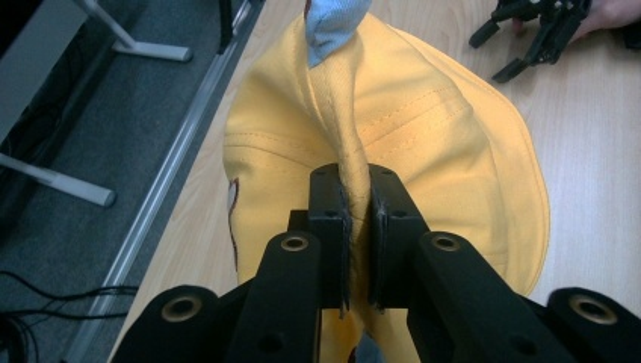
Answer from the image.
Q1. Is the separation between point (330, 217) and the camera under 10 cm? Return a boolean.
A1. True

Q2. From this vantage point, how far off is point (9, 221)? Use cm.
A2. 144.1 cm.

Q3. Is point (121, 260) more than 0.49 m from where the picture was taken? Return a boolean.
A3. True

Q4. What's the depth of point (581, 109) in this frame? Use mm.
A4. 421 mm.

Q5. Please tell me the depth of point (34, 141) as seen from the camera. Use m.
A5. 1.608 m.

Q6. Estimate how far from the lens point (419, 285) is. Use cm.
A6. 7.5 cm.

